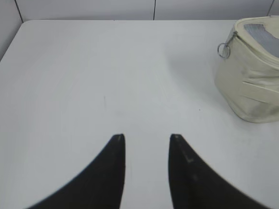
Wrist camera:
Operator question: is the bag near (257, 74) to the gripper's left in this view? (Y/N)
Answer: N
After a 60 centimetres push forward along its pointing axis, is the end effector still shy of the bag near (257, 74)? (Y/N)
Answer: N
